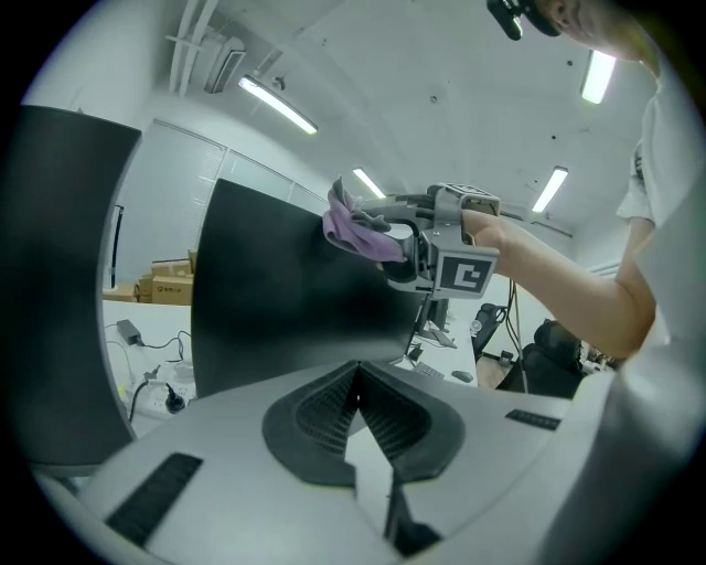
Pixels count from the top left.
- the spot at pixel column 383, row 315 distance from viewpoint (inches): 15.4
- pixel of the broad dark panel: column 288, row 299
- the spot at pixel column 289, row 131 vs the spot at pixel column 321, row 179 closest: spot at pixel column 289, row 131
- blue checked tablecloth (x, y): Not found.
